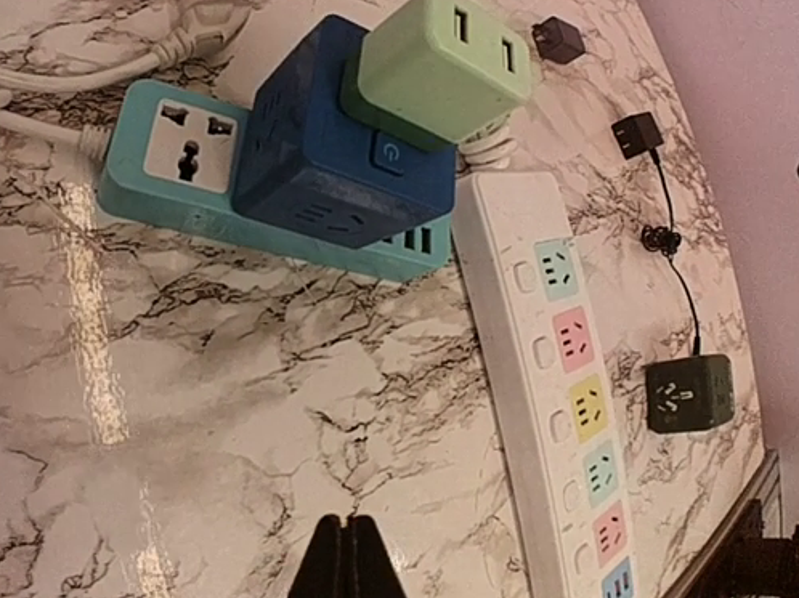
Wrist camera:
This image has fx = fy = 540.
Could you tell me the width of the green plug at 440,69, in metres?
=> 0.044 m
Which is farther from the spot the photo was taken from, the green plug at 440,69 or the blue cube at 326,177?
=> the blue cube
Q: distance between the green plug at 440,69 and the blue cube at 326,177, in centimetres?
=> 4.7 cm
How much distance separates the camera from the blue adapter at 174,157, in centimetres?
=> 19.6 cm
